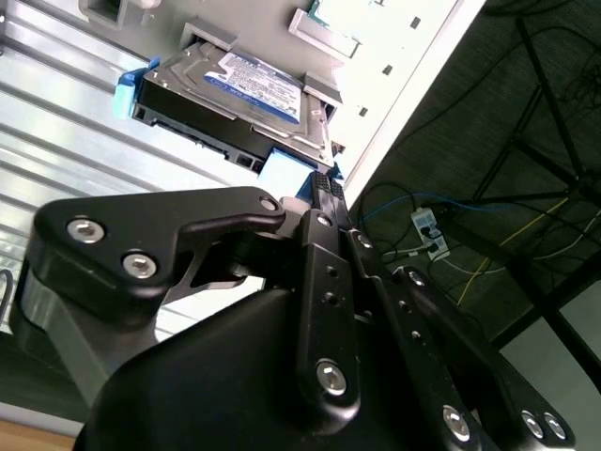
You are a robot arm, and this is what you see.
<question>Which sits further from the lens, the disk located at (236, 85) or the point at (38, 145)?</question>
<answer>the point at (38, 145)</answer>
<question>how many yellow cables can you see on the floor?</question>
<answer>just one</answer>
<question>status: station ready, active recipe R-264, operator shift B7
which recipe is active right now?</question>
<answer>recipe R-264</answer>
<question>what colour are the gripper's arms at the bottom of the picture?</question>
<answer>the gripper's arms are black.</answer>
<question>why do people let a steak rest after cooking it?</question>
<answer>resting helps the meat hold on to its juices when you cut it.</answer>
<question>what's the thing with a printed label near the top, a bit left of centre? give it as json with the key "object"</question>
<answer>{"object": "hard drive"}</answer>
